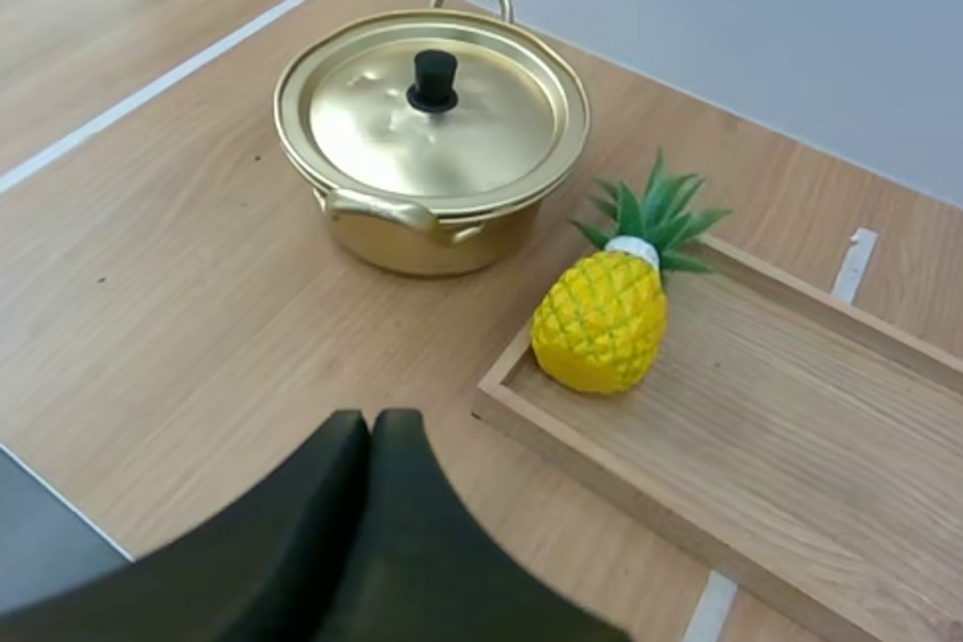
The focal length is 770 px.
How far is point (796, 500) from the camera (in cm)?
34.4
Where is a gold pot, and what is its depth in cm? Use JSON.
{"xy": [431, 123], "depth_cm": 39.9}
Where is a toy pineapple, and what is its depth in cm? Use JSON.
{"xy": [598, 326], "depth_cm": 33.5}
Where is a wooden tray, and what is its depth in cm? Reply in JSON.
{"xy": [887, 492], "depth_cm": 34.9}
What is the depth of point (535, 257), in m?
0.444
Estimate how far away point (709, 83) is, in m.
0.546
